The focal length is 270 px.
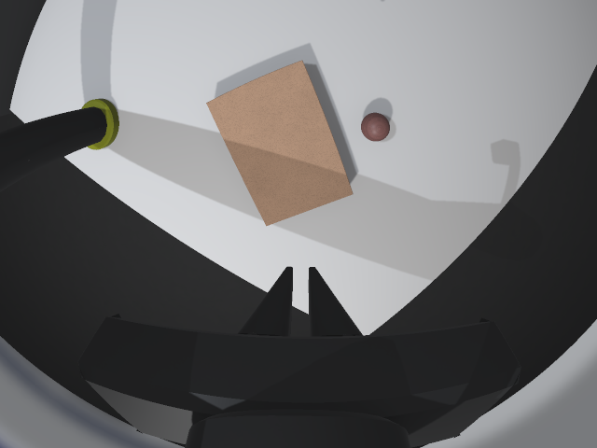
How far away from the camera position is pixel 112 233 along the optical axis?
46.88 inches

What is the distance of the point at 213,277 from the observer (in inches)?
51.59

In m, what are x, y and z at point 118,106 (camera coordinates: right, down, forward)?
(-0.301, -0.196, 0.354)

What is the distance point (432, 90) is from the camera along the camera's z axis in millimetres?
354

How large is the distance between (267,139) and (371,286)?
0.350m

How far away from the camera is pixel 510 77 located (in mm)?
329

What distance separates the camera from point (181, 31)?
30.8 cm

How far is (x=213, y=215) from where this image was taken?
1.472 ft

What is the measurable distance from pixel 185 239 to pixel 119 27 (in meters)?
0.402

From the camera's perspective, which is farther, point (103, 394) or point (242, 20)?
point (242, 20)

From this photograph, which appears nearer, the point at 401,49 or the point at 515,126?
the point at 401,49

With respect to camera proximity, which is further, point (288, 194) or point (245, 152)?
point (288, 194)

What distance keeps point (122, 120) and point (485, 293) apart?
1.942m

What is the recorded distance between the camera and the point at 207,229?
0.461 m

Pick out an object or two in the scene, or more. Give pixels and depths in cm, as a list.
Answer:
- ball (375,127): 34.5 cm
- box (282,143): 35.9 cm

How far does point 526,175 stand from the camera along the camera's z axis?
1.354 feet

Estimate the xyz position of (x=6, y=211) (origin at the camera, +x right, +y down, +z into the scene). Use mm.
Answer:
(-2073, -89, 1105)

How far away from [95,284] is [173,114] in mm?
1576
